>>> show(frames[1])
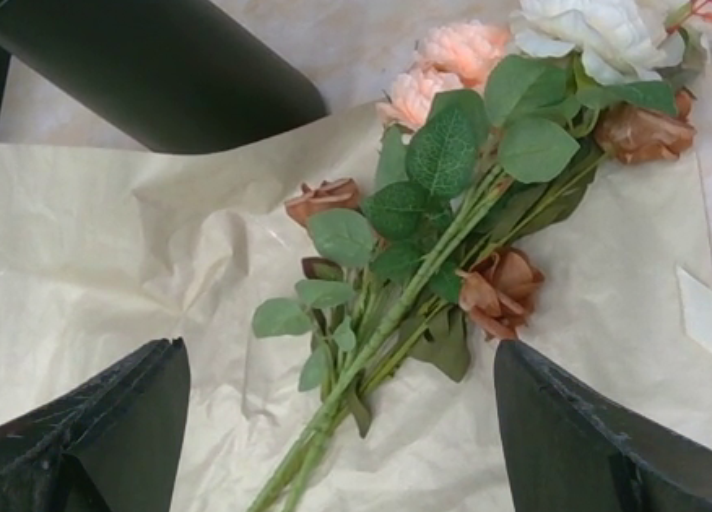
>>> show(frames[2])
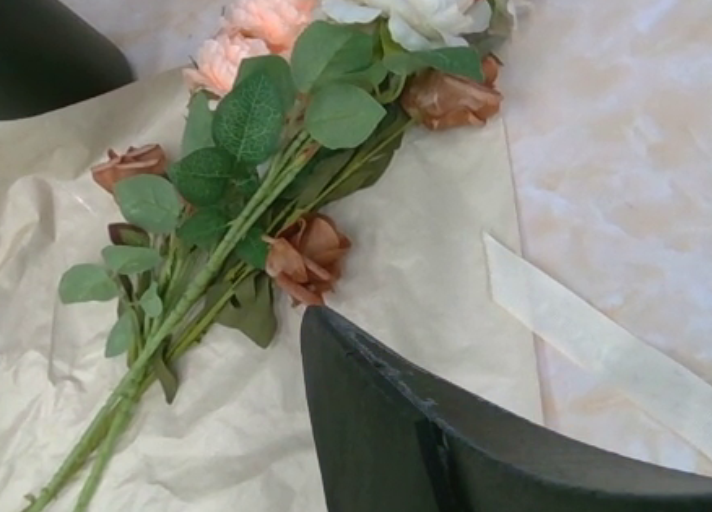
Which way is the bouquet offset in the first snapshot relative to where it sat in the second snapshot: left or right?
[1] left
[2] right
2
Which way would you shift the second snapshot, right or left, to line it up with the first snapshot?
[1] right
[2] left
1
